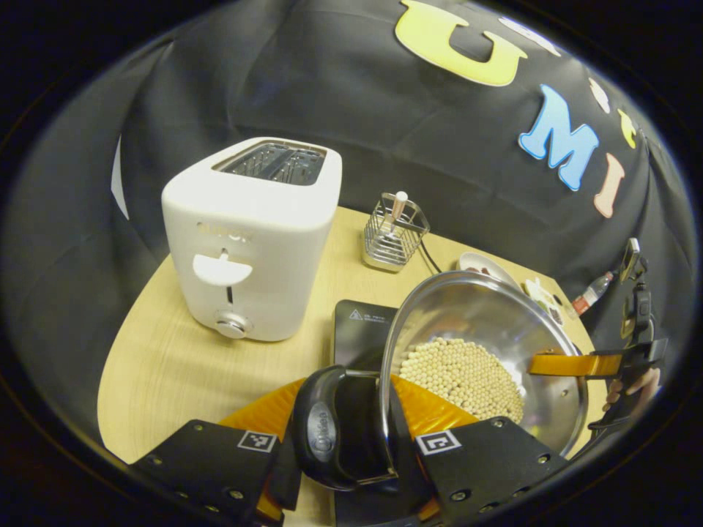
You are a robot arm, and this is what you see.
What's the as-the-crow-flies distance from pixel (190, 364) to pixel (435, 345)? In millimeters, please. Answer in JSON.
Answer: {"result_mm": 260}
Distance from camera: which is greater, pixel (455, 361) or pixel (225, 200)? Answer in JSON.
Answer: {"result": "pixel (455, 361)"}
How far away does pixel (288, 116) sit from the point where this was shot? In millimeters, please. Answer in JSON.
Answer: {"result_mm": 386}
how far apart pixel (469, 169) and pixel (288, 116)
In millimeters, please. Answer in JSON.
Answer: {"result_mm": 452}
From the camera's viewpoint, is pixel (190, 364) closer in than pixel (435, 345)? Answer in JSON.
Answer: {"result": true}
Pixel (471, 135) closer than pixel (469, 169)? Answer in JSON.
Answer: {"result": true}
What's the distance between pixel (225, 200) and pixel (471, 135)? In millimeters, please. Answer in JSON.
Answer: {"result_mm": 567}
